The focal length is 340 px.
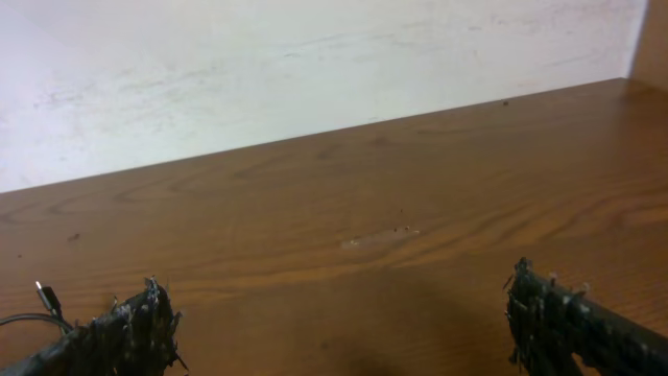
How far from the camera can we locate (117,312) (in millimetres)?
77

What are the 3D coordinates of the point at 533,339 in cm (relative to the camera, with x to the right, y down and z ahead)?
(4.6, 3.5, 7.6)

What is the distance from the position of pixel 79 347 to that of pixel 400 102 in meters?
0.59

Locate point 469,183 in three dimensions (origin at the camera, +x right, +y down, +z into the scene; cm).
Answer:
(16.9, -0.4, 41.2)

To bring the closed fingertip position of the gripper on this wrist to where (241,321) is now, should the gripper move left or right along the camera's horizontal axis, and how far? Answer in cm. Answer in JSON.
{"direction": "left", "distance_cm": 7.9}

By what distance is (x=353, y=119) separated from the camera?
606 mm

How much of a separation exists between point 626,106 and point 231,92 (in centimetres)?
61.9

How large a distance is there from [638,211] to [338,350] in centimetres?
31.8

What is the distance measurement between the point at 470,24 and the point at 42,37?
0.66m

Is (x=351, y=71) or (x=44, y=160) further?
(x=44, y=160)

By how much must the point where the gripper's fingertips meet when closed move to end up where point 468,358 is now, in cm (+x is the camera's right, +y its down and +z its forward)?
(9.7, 8.7, 14.3)

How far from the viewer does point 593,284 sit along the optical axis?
270 mm

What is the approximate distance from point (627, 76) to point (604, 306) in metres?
0.55

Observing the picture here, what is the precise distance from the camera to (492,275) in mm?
294

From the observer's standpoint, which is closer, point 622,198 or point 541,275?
point 541,275

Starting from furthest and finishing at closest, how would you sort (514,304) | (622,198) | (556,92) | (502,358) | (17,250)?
1. (556,92)
2. (17,250)
3. (622,198)
4. (502,358)
5. (514,304)

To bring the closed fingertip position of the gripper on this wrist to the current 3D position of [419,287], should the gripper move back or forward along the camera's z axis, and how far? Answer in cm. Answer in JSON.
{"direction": "forward", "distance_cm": 20.2}

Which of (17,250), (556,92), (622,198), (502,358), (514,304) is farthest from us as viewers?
(556,92)

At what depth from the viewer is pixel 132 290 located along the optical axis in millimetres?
353

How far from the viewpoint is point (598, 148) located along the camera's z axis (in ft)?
1.40

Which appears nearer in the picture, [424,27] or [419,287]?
[419,287]

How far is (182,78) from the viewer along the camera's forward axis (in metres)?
0.55

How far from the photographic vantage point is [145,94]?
55.7 centimetres

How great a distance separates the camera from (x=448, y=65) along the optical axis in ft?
1.87

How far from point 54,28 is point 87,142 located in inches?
7.19

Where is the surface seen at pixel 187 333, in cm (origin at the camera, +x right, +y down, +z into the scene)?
(-12.6, 13.0, 29.6)

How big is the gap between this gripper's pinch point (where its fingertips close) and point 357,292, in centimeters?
21.9
